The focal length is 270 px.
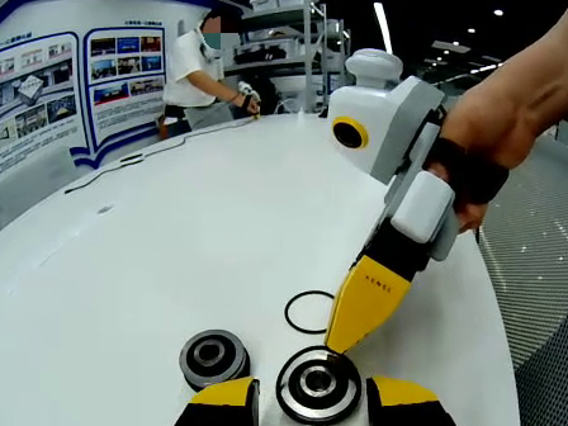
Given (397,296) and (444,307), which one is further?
(444,307)

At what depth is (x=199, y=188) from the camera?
46.6 centimetres

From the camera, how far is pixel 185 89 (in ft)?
4.466

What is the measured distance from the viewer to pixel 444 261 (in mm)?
228

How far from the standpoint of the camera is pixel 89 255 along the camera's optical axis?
0.963ft

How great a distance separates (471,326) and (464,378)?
1.96 inches

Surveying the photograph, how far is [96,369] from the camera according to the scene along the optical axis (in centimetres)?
14.1

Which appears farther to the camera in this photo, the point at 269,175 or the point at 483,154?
the point at 269,175

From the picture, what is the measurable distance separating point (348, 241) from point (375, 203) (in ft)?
0.363

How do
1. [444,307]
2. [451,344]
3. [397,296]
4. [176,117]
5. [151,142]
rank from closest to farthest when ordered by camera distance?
[397,296] → [451,344] → [444,307] → [176,117] → [151,142]

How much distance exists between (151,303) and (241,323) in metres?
0.090

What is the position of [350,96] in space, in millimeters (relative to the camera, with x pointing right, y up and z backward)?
(41, 76, -159)

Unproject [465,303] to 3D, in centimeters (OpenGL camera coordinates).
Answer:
(15.0, -7.0, -17.5)

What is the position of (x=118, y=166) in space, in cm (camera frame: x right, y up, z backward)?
(-57.6, 18.2, -80.4)

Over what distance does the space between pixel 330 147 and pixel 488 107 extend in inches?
22.15

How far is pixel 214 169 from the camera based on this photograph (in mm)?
572

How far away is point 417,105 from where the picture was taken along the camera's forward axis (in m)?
0.141

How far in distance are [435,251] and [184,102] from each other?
5.228ft

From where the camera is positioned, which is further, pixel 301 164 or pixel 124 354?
pixel 301 164

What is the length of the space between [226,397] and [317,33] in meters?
3.171

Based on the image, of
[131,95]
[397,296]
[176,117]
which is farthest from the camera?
[131,95]

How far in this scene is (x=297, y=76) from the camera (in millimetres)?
2405

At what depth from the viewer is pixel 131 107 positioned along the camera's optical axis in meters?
2.069
